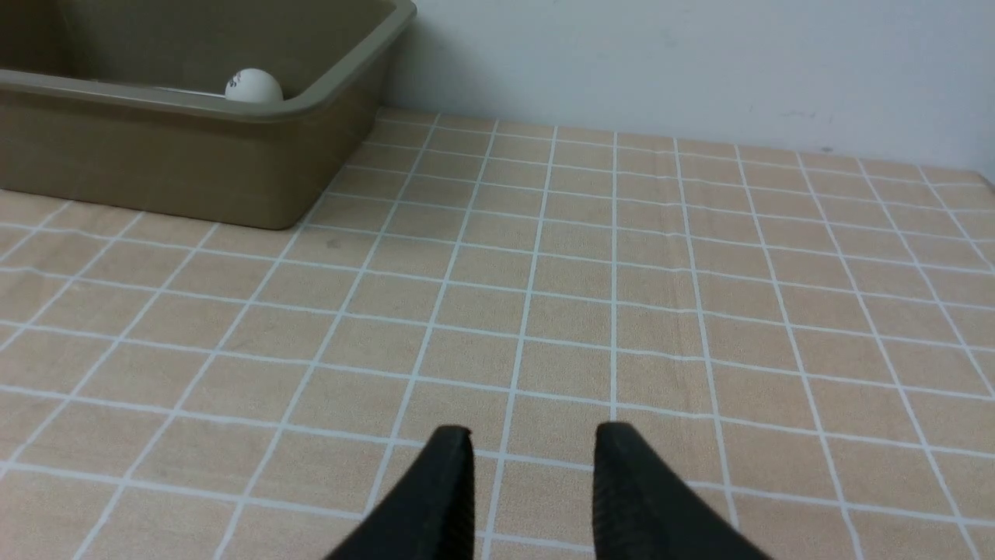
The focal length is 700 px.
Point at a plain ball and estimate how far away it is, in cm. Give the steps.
Pixel: (253, 86)
Edges: (228, 83), (280, 87)
Span in pixels = √((280 − 228)² + (87 − 83)²) = 52 px
Physical span ≈ 3.6 cm
Distance from the camera = focal length × physical span / span in pixels = 700 × 3.6 / 52 = 48.5 cm
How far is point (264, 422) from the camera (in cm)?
30.4
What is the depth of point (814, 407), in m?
0.336
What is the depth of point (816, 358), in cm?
36.6
